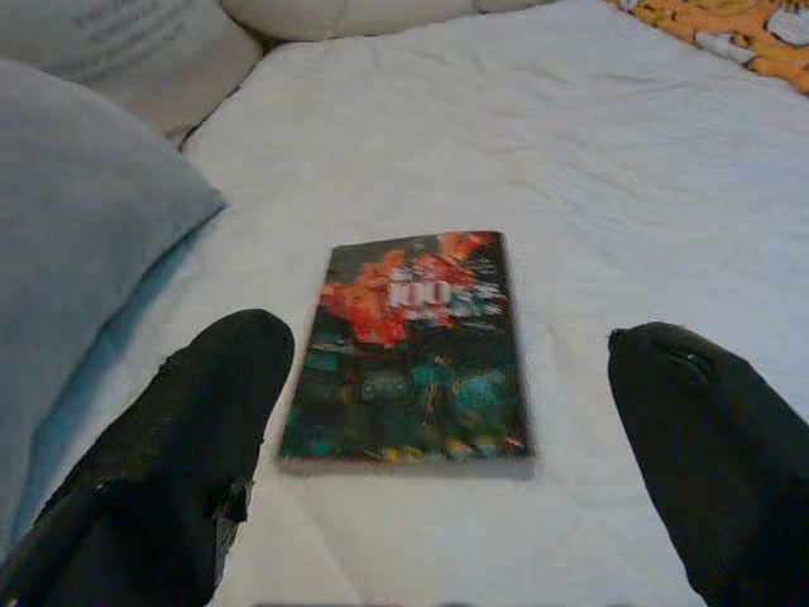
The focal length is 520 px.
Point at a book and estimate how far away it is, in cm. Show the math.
Position in the image: (411, 380)
Edge pixels: (304, 353), (515, 344)
Size in the image = sqrt((515 - 304)^2 + (353 - 344)^2) = 211 px
Actual size ≈ 13.8 cm
Depth = focal length * actual size / size in the image = 520 * 13.8 / 211 = 34.0 cm
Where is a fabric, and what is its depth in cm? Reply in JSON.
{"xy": [762, 34], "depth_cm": 70.5}
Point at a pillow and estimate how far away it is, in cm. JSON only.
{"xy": [99, 195], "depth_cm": 38.1}
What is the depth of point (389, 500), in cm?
27.6
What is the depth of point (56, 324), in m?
0.32
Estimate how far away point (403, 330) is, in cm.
34.8
